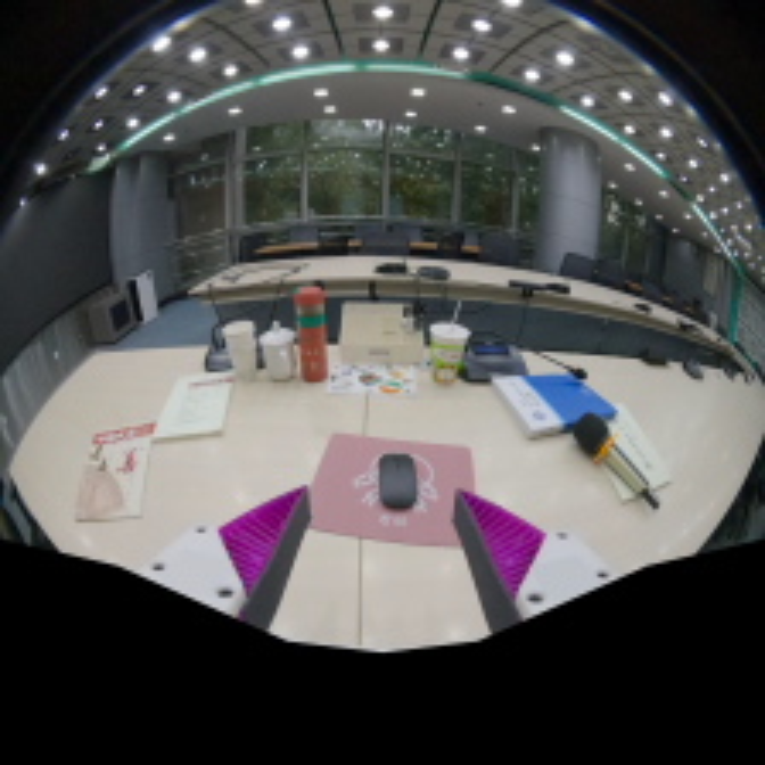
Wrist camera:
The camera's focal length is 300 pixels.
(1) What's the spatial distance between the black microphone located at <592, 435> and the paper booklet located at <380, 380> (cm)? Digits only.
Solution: 50.0
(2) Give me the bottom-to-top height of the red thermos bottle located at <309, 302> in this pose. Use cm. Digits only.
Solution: 21.4
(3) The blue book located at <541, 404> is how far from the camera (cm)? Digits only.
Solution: 60.7
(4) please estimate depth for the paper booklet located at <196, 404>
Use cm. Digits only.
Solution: 59.8
